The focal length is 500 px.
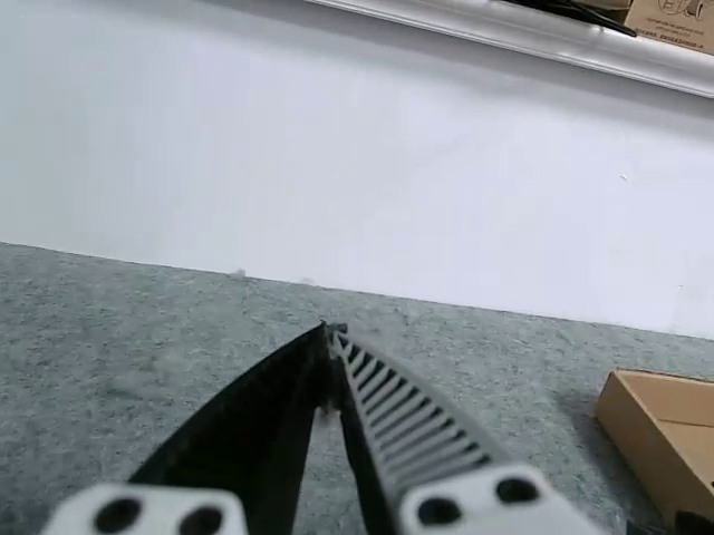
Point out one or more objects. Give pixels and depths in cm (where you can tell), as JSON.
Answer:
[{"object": "plain white wall", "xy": [335, 145], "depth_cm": 41.9}, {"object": "brown carton", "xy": [673, 16]}, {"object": "white ledge", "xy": [502, 31], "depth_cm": 37.1}]

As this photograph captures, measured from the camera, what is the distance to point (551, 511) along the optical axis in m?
0.072

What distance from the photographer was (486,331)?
0.458 m

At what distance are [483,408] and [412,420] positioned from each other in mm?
278

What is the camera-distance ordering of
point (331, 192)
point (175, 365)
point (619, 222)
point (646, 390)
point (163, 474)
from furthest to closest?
point (619, 222) → point (331, 192) → point (646, 390) → point (175, 365) → point (163, 474)

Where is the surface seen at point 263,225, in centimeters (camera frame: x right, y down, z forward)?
(-8.2, -3.7, 44.3)

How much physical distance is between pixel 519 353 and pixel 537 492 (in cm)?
37.9

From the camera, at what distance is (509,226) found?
1.544 feet

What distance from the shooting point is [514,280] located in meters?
0.497

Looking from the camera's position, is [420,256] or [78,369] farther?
[420,256]

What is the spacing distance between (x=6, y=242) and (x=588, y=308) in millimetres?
549

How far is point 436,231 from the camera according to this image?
46.4 centimetres

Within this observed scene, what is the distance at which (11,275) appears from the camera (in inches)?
15.09

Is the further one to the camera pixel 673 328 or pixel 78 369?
pixel 673 328

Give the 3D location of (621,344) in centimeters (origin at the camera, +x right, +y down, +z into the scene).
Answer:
(25.9, 7.5, 49.2)

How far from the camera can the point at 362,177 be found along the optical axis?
434 mm

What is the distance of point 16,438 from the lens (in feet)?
0.828

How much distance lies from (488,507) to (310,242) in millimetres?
390
